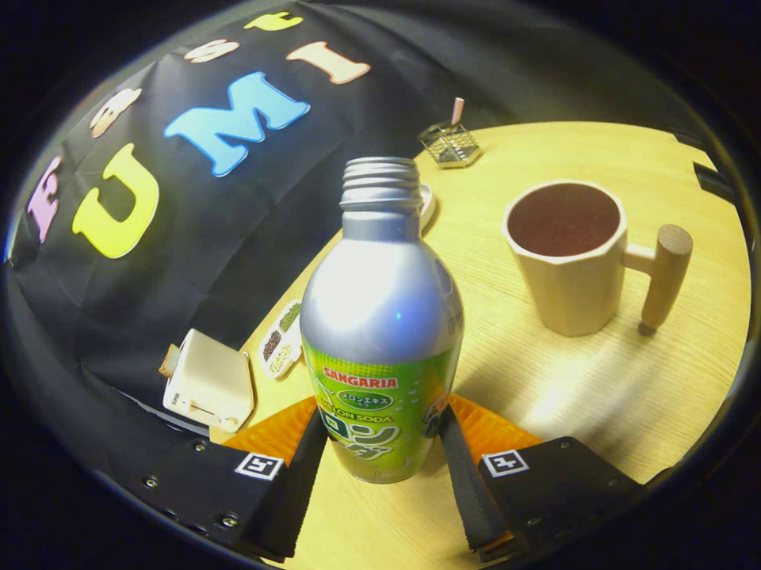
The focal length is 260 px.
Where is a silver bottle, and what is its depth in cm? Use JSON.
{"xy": [383, 317], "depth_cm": 7.5}
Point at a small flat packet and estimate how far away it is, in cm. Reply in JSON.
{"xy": [284, 340], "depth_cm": 41.2}
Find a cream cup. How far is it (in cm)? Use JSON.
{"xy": [571, 258], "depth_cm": 11.0}
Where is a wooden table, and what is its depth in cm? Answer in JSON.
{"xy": [582, 396], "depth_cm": 14.0}
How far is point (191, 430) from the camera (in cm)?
59.8
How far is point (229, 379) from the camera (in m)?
0.343
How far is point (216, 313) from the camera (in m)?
0.565
